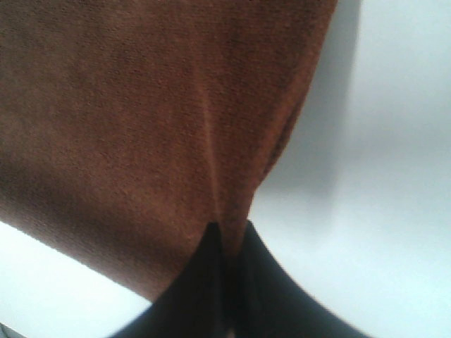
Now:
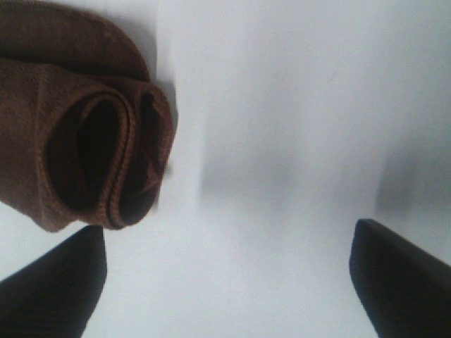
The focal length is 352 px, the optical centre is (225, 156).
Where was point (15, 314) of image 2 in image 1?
on the gripper
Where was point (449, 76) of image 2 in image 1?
out of view
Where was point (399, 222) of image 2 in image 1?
out of view
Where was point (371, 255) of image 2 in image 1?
on the gripper
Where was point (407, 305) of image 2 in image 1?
on the gripper
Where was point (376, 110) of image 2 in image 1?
out of view
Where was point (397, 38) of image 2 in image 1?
out of view
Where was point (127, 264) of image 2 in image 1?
out of view
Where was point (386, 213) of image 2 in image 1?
out of view
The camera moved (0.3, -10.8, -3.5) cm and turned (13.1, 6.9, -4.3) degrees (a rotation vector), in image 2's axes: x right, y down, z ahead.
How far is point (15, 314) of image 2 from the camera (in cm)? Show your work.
In image 1: it moves with the camera, so can't triangulate
Depth ~ 7.1 cm
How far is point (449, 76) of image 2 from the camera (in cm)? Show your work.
In image 1: out of view, so can't triangulate
Depth ~ 13.1 cm
